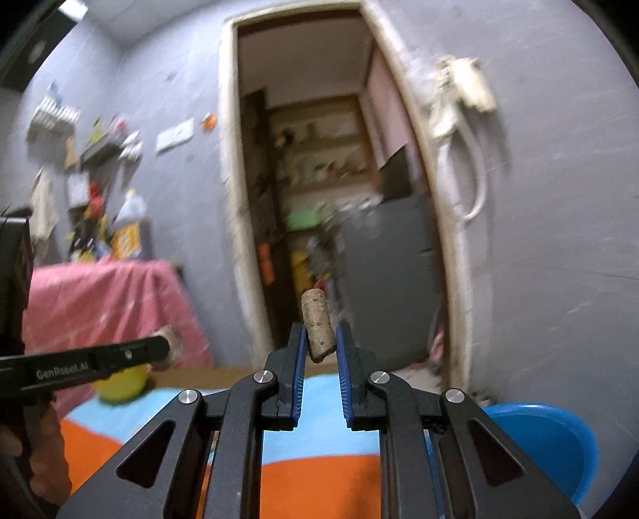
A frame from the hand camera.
Is the point at (314, 222) set back farther from the camera than the tan cork-like stub at pixel (318, 325)? Yes or no?
yes

Is the point at (165, 135) set back farther from the camera than the point at (405, 281)? Yes or no?
no

Is the point at (387, 335) set back farther from the camera than the point at (245, 184)? Yes or no?
yes

